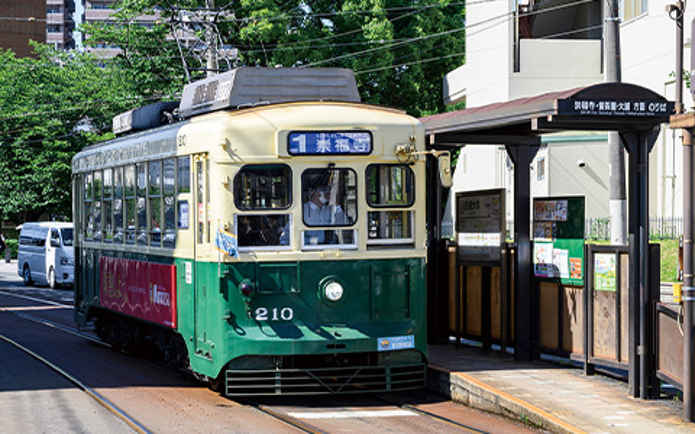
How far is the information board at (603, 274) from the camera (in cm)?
1174.2
